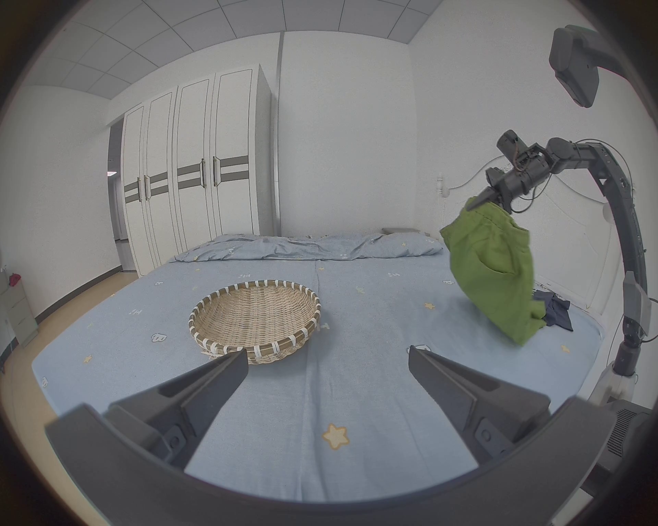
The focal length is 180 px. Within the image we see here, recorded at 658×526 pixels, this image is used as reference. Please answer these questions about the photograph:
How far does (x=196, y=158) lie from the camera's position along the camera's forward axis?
1.11 m

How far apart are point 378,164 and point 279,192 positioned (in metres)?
1.09

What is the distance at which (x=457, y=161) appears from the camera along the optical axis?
1.08 m

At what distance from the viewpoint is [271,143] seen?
5.088 feet

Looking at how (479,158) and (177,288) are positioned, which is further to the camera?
(479,158)

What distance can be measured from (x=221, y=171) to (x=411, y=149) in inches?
75.62

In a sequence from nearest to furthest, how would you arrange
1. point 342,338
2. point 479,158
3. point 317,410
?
1. point 317,410
2. point 342,338
3. point 479,158

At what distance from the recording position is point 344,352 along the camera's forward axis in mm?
334

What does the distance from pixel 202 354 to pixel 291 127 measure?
2012mm

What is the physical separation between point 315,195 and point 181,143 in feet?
4.45

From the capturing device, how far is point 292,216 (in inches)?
72.62

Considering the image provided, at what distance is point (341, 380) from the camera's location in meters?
0.27

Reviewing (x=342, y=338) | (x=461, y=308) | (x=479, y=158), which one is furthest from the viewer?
(x=479, y=158)

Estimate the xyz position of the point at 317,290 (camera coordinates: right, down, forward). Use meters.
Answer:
(-0.034, 0.089, 0.575)

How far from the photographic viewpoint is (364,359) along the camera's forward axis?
31.3 cm

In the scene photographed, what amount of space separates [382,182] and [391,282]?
1.54 meters

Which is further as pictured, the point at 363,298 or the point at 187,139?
the point at 187,139

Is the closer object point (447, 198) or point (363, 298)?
point (363, 298)

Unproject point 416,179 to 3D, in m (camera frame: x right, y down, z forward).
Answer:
(0.994, -0.954, 1.778)

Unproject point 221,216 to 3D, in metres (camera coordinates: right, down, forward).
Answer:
(-0.871, -0.383, 1.295)

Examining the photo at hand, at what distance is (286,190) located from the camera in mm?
1753

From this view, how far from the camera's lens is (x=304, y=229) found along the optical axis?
1901 millimetres

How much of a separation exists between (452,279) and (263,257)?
34.92 inches
